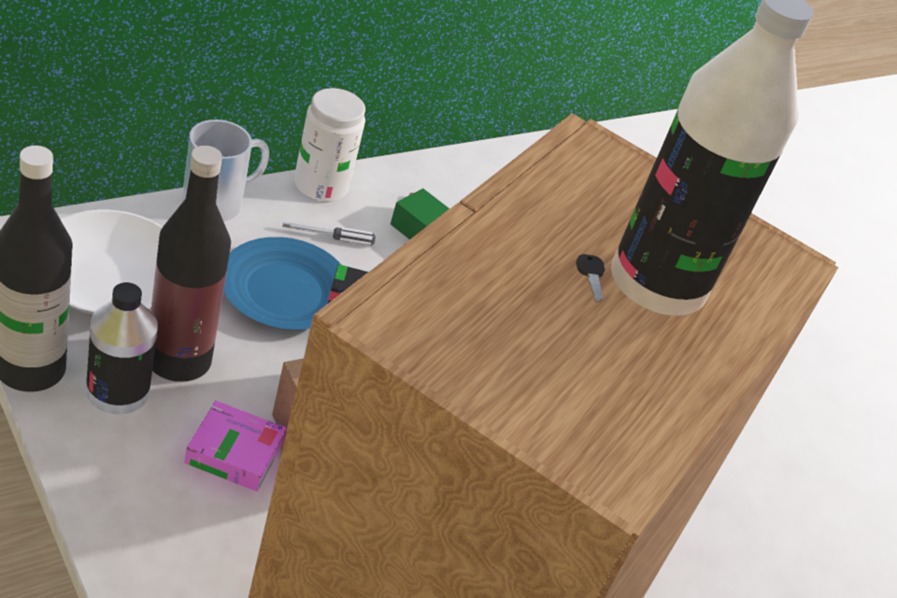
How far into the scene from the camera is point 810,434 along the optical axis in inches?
66.24

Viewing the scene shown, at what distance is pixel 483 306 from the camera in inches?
32.96

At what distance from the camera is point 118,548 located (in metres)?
1.323

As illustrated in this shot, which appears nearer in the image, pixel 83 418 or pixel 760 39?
pixel 760 39

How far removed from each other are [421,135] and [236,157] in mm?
831

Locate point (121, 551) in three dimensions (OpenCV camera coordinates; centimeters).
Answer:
(-33.0, 25.4, 132.2)

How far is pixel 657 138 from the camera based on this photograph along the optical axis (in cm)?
209.2

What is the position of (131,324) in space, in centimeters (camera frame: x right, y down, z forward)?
(-33.1, 2.7, 137.2)

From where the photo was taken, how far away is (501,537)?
2.604 feet

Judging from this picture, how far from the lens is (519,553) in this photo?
31.16 inches

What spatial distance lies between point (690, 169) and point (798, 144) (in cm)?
145.4

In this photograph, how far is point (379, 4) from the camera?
2.161 m

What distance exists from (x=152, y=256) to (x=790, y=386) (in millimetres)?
843

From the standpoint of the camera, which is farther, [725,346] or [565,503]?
[725,346]

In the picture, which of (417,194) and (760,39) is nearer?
(760,39)

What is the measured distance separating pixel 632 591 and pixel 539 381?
284mm

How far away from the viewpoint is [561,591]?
2.582ft

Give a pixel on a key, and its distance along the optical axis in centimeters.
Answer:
[592,272], 88.3 centimeters

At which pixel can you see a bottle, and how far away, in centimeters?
[121,352], 137.8 centimeters
